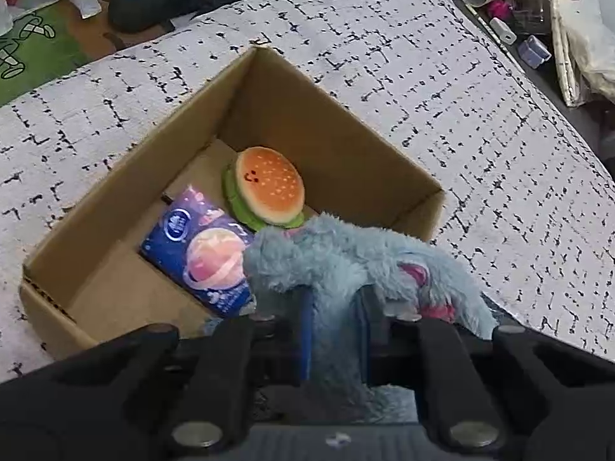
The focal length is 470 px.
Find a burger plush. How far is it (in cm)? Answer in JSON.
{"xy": [264, 191], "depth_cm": 30.4}
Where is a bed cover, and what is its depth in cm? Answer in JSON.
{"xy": [586, 271], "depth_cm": 50.3}
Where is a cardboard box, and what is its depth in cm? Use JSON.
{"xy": [88, 288], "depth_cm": 24.5}
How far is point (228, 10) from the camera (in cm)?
43.3
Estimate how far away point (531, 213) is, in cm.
50.9
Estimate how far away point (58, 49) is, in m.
0.82
